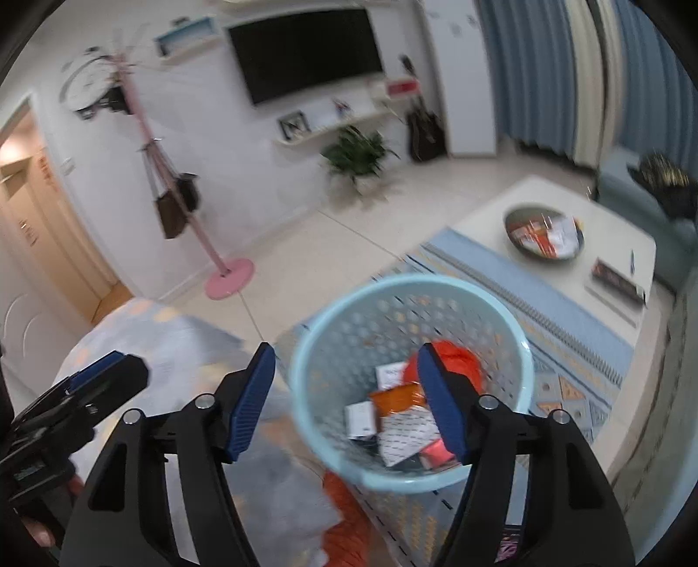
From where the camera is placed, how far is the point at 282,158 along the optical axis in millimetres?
1654

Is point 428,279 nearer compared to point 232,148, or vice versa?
point 428,279

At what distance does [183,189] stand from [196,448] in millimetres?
1513

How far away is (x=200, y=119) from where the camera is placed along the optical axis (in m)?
1.216

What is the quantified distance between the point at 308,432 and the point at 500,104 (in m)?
2.767

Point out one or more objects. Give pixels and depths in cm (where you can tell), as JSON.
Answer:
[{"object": "crumpled red bag", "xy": [467, 362], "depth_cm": 33.6}, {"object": "orange wrapper", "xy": [395, 399], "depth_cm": 36.1}, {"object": "white coffee table", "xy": [611, 217]}, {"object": "light blue perforated basket", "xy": [305, 349], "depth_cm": 31.8}, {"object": "dark flat box", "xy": [617, 277]}]

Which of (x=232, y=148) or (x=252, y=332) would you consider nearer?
(x=252, y=332)

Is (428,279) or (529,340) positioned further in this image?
(529,340)

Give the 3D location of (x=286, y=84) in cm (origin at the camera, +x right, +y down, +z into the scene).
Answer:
(-39.6, -126.9, 133.1)

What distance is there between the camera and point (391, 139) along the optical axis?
79.32 inches

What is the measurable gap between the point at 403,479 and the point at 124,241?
192.3cm

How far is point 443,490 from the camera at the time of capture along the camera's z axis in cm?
33.4

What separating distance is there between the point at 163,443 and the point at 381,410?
1.156 feet

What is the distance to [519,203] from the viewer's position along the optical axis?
82.3 centimetres

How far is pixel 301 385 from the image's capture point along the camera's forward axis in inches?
11.19

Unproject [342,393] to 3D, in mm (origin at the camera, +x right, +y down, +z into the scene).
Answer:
(-10, 164, 377)

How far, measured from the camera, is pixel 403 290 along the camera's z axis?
0.360 meters

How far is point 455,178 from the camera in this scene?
1886 mm
